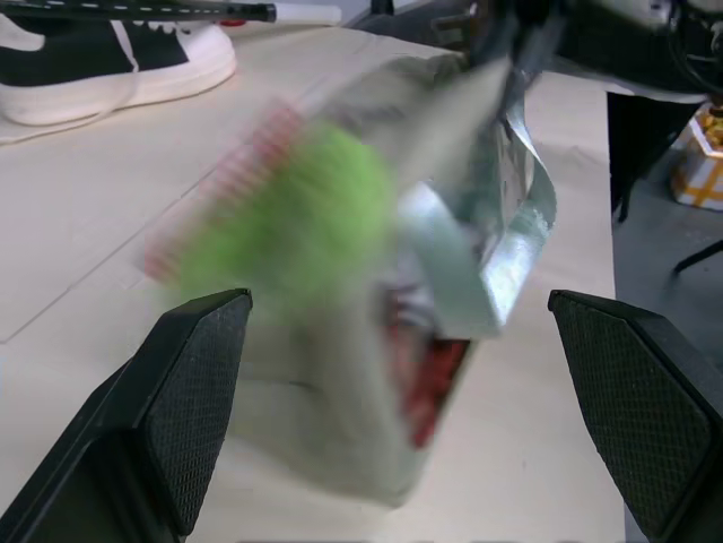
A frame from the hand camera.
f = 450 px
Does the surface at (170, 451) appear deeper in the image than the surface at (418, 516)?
no
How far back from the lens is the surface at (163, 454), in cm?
around 6.2 cm
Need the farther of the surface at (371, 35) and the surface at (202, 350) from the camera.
the surface at (371, 35)
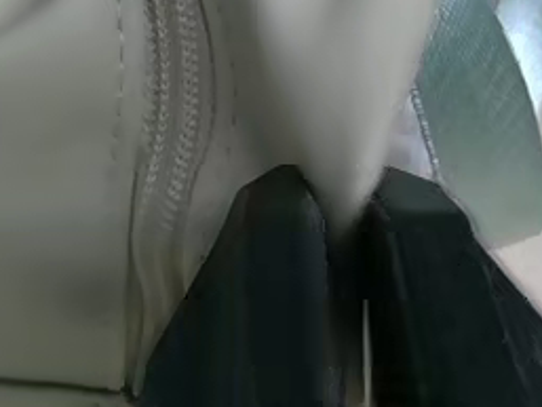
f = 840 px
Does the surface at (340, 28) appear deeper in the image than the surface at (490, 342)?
yes
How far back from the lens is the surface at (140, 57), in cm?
around 10.1 cm
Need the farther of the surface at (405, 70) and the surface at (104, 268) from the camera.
the surface at (104, 268)
